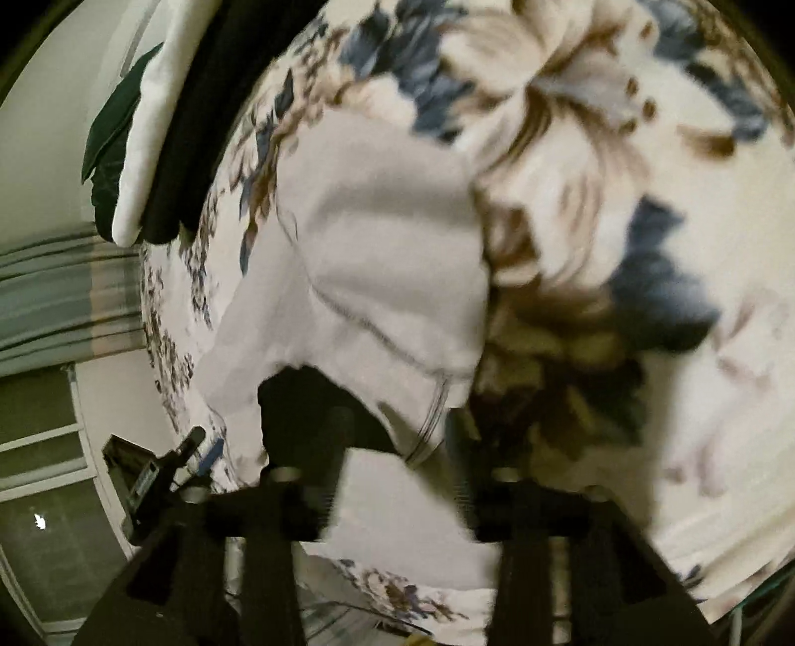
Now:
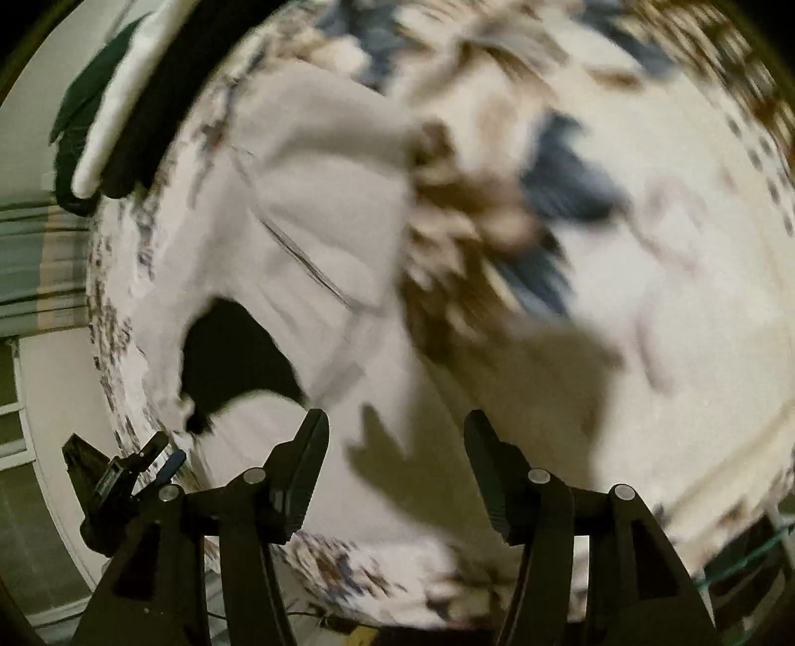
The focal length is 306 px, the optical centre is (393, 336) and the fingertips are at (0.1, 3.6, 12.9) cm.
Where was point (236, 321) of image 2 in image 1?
[312, 385]
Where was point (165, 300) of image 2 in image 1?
[229, 364]
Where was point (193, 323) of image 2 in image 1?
[262, 389]
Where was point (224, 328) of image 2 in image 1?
[298, 392]
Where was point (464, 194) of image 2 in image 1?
[544, 303]
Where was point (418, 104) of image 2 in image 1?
[481, 169]
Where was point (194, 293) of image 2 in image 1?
[259, 360]
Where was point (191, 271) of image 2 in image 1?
[252, 341]
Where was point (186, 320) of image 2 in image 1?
[255, 383]
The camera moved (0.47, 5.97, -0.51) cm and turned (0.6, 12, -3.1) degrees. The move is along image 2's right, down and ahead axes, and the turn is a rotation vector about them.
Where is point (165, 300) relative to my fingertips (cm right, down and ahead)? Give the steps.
Match in image 1: (229, 364)
Lens distortion: too large to triangulate
Depth ~ 23.7 cm
Right of the camera ~ -22.3 cm
Down from the camera ~ -3.5 cm
Offset = (right, down, depth) - fingertips = (-22.3, -3.5, 23.7) - (0.1, 3.6, 12.9) = (-22.4, -7.1, 10.8) cm
Between the fingers? no
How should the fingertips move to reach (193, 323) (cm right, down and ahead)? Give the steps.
Match in image 1: (262, 389)
Lens distortion: too large to triangulate
Depth ~ 23.5 cm
Right of the camera ~ -18.2 cm
Down from the camera ~ -1.2 cm
Offset = (right, down, depth) - fingertips = (-18.2, -1.2, 23.5) - (0.1, 3.6, 12.9) = (-18.3, -4.8, 10.6) cm
Between the fingers? no
